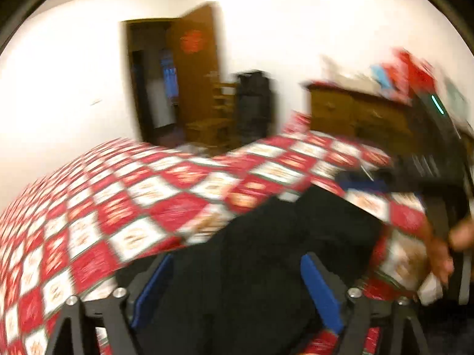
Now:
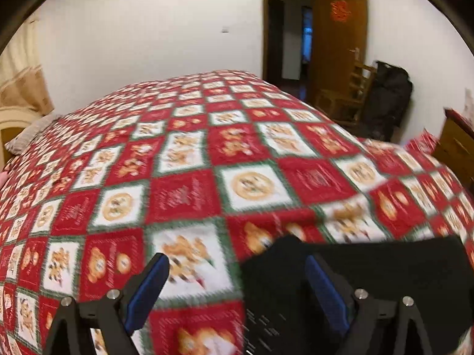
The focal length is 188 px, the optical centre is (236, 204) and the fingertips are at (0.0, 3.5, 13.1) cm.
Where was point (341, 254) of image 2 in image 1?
[194, 249]
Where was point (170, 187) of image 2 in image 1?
[83, 264]
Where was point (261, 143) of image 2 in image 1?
[134, 203]
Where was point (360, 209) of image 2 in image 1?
[215, 214]
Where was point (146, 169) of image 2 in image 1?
[63, 259]
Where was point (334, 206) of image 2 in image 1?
[193, 223]
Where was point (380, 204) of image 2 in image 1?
[233, 201]
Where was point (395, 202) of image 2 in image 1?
[248, 191]
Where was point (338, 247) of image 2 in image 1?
[192, 249]
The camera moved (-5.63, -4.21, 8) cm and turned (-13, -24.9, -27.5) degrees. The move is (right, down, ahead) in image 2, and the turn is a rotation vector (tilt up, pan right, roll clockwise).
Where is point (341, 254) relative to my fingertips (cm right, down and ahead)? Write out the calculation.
In image 1: (194, 249)
Lens distortion: too large to triangulate
Depth ≈ 13.7 cm
Right of the camera ≈ 8.8 cm
Down from the camera ≈ 4.2 cm
From the fingertips = (right, down, depth) - fingertips = (8.8, 4.2, 13.7) - (0.0, 3.5, 13.1) = (8.8, 0.7, 0.6) cm
Between the fingers? no
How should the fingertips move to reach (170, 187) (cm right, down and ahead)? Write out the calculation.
In image 1: (83, 264)
Lens distortion: too large to triangulate
Depth ≈ 25.5 cm
Right of the camera ≈ -9.4 cm
Down from the camera ≈ -2.4 cm
From the fingertips = (right, down, depth) - fingertips = (-9.4, -2.4, 25.5) - (0.0, 3.5, 13.1) = (-9.4, -5.9, 12.4) cm
Between the fingers? no
